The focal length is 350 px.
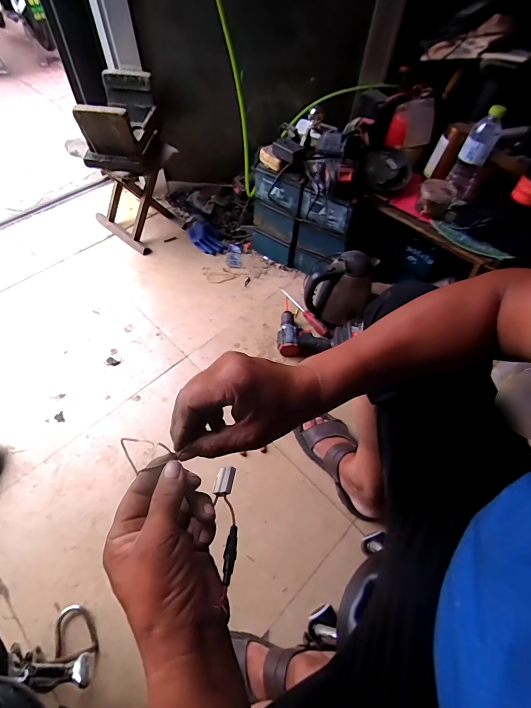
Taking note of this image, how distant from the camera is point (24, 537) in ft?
2.45

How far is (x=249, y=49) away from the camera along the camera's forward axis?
96.5cm

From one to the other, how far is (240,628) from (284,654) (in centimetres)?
10.9

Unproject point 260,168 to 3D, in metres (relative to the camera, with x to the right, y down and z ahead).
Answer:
(-0.013, -0.542, 1.011)

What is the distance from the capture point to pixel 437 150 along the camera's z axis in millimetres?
981

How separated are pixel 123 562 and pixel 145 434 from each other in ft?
2.13

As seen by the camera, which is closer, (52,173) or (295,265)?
(295,265)

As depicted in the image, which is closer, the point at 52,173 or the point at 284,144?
the point at 284,144

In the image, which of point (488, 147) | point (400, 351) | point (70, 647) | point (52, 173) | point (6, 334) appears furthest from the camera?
point (52, 173)

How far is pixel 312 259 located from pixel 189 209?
1.776 feet

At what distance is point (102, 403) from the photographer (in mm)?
903

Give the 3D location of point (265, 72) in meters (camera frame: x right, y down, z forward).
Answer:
(0.001, -0.826, 1.015)

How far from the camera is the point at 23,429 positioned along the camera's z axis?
0.86 meters

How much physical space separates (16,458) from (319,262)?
100.1 cm

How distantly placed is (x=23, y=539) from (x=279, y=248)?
1.04m

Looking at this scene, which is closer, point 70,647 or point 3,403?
point 70,647

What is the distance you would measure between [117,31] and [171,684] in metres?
1.38

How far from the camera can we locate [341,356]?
33.9 cm

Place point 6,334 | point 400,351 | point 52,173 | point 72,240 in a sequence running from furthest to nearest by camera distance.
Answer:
point 52,173, point 72,240, point 6,334, point 400,351

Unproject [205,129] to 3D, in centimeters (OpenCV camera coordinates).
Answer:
(-20.3, -76.1, 117.2)

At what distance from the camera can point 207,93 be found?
105.9cm

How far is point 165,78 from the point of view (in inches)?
41.47

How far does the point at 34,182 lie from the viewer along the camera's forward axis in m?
1.44
